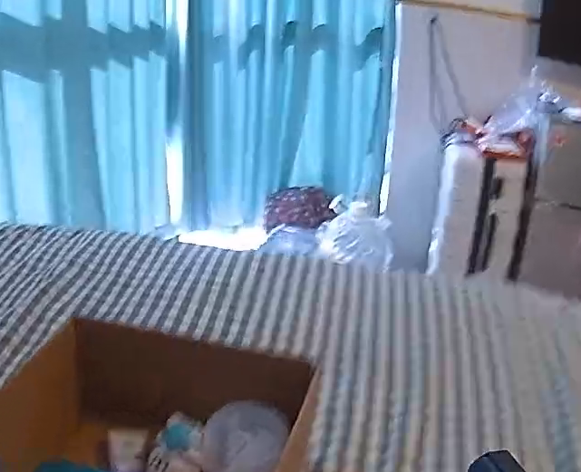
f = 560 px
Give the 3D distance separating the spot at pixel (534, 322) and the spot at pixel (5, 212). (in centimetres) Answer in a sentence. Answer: The straight-line distance between the spot at pixel (534, 322) and the spot at pixel (5, 212) is 123 cm.
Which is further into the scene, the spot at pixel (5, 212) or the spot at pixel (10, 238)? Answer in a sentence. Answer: From the camera's viewpoint, the farther of the spot at pixel (5, 212) and the spot at pixel (10, 238) is the spot at pixel (5, 212).
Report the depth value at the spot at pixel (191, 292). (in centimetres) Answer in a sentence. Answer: The spot at pixel (191, 292) sits 68 cm from the camera.
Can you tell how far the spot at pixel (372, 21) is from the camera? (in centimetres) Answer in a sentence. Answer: The camera sees the spot at pixel (372, 21) at a depth of 224 cm.
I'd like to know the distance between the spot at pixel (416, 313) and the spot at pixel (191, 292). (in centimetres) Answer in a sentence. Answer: As the crow flies, the spot at pixel (416, 313) to the spot at pixel (191, 292) is 27 cm.
